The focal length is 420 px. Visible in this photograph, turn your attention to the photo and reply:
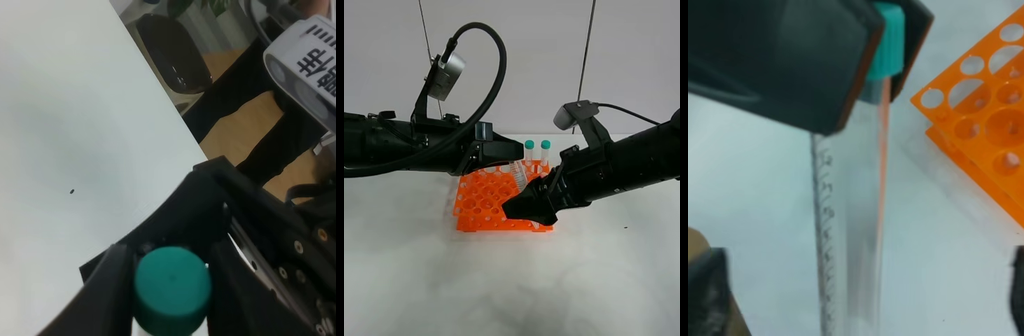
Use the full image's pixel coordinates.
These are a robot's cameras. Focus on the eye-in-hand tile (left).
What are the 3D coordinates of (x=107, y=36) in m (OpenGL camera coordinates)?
(-0.080, 0.173, -0.559)

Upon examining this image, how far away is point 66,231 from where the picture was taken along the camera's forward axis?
0.395 meters

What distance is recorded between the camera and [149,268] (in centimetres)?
10.6

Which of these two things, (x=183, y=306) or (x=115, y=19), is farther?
(x=115, y=19)

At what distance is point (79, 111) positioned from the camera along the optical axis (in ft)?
1.545

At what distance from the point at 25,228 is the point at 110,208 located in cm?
10.1

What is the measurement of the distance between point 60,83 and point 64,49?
0.168 ft

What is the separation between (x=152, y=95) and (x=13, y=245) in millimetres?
297

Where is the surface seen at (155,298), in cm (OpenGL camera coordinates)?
(-0.3, -3.0, -10.0)

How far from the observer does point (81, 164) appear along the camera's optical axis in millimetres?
442

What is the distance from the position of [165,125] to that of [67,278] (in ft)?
0.867

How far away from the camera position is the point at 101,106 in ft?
1.639

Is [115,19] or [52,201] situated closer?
[52,201]

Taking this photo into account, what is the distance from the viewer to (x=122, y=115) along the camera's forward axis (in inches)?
20.47

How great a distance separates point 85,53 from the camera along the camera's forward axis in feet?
1.691

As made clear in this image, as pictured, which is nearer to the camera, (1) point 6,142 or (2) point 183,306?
(2) point 183,306

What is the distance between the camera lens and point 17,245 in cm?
35.6
